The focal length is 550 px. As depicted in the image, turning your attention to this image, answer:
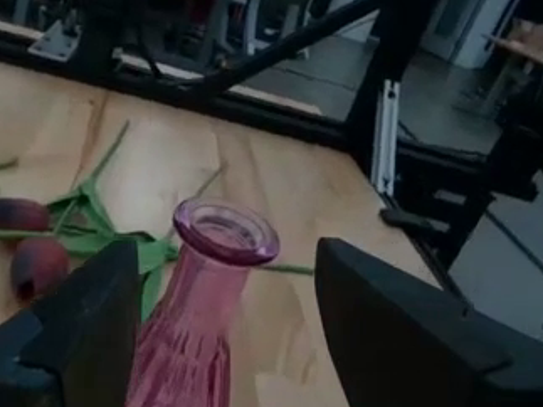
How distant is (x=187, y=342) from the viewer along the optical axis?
178 millimetres

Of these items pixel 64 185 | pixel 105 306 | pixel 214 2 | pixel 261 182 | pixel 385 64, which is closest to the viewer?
pixel 105 306

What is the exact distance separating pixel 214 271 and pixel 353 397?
3.05 inches

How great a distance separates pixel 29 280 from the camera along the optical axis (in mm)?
304

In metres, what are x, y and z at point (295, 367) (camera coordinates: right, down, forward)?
(0.013, 0.102, 0.354)

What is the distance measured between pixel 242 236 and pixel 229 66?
1.862ft

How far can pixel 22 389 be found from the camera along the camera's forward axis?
0.154 ft

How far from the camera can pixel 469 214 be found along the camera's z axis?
81.7 cm

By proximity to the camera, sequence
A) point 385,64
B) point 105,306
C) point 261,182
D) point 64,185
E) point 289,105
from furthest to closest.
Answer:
point 289,105 > point 385,64 > point 261,182 > point 64,185 > point 105,306

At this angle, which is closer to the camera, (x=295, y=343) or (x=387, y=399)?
(x=387, y=399)

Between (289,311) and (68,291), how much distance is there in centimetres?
33.3

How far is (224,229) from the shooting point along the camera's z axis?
170 mm

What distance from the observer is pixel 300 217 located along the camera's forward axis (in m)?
0.540

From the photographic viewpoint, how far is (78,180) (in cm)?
45.3

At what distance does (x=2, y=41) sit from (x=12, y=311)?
0.478 meters

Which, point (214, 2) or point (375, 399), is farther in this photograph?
point (214, 2)

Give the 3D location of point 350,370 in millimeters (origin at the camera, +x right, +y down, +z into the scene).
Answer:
(13, 27, 95)

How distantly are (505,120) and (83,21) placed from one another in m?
0.592

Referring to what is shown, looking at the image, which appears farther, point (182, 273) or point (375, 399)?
point (182, 273)

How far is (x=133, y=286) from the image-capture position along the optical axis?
0.096m

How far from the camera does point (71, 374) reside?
6.1cm

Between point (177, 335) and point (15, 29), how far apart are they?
71.5cm

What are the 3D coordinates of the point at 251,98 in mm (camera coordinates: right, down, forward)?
(-30, -146, 757)
